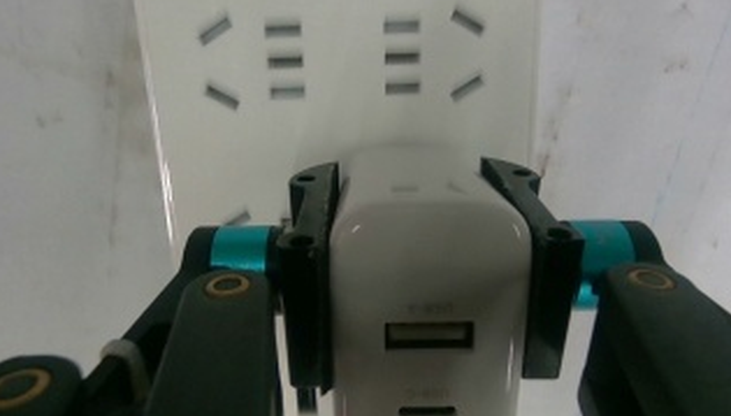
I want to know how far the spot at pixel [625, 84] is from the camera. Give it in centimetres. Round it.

14 centimetres.

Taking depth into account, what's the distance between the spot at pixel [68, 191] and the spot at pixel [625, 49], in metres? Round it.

0.16 metres.

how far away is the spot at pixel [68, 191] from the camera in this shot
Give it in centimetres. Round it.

14 centimetres.

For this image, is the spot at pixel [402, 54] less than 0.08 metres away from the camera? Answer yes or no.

No.

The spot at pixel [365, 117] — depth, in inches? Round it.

4 inches.

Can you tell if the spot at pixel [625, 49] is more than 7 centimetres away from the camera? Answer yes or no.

Yes.

